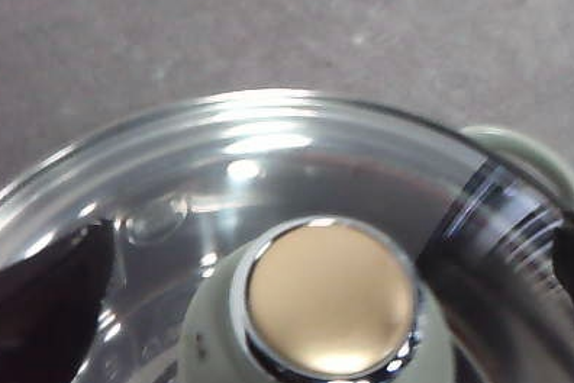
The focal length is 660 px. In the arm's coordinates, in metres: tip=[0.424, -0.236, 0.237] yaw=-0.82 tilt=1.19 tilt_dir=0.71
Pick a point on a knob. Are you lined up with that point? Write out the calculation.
Knob: pixel (329, 312)
Where the gripper would land if lowered straight down: (326, 306)
Offset right in the image ≈ 0.001 m
Offset up in the image ≈ -0.001 m
Image right, in the arm's axes = (cos(yaw), sin(yaw)) = (cos(-0.82), sin(-0.82)) = (0.682, -0.731)
Image up, in the arm's axes = (-sin(yaw), cos(yaw)) = (0.731, 0.682)
Move = offset right × image right + offset up × image up = 0.001 × (0.682, -0.731) + (-0.001) × (0.731, 0.682) = (0.000, -0.001) m
Goal = tip + move = (0.424, -0.236) + (0.000, -0.001) = (0.424, -0.237) m
Length of the move = √(0.000² + (-0.001)²) = 0.001 m
Lined up (within 0.02 m)? 0.001 < 0.02, so yes
